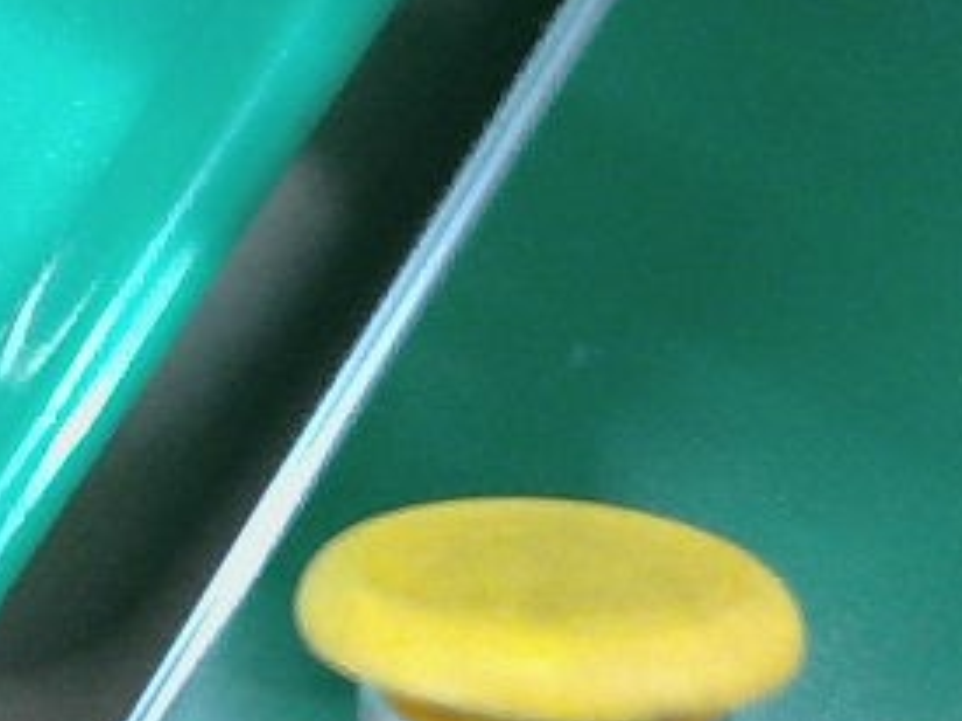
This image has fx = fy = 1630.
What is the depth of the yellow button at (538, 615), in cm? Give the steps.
Actual size ≈ 4.3 cm
Opposite edges: (298, 601), (801, 631)
Size in pixels = √((801 − 298)² + (631 − 601)²) = 504 px
Distance from the camera = focal length × actual size / size in pixels = 1630 × 4.3 / 504 = 13.9 cm
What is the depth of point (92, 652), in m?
0.256
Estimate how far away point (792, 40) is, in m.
0.168
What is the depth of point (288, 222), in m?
0.241
